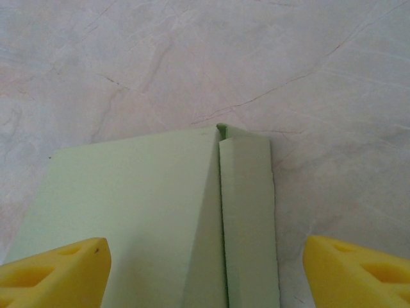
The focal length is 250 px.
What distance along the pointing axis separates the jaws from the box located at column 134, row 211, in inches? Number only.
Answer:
0.7
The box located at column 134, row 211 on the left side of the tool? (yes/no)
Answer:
yes
